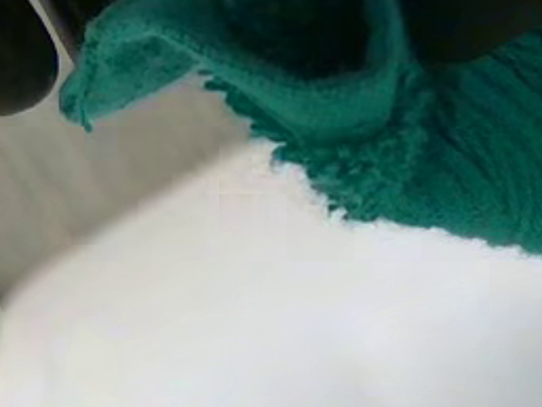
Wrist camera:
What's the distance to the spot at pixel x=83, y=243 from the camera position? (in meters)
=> 0.797 meters.
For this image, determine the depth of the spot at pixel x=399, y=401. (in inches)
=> Roughly 16.3 inches.
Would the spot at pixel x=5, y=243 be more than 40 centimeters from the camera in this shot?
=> Yes
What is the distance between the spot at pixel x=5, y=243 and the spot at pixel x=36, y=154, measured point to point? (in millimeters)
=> It's about 96 millimeters.
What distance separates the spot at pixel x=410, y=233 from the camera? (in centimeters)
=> Depth: 52.5 centimeters.
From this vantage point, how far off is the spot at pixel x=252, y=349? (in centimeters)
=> I'd say 51.2 centimeters.
